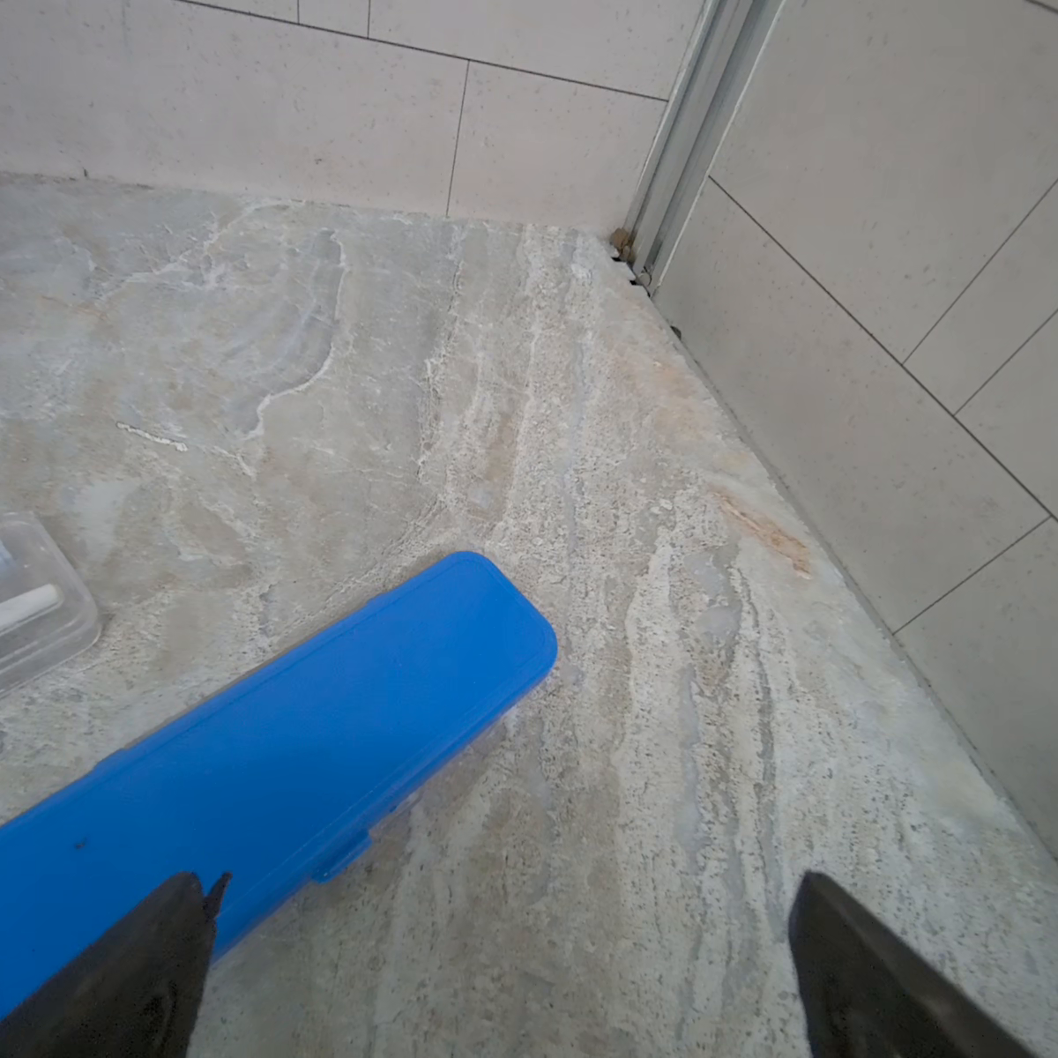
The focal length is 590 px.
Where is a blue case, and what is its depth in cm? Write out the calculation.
Location: (259, 787)
Opposite edges: (191, 710), (297, 888)
Size in pixels = sqrt((297 - 191)**2 + (888 - 710)**2) = 207 px
Actual size ~ 5.0 cm
Depth = focal length * actual size / size in pixels = 590 * 5.0 / 207 = 14.3 cm
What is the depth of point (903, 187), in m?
0.297
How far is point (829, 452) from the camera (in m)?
0.349
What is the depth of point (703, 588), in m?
0.245
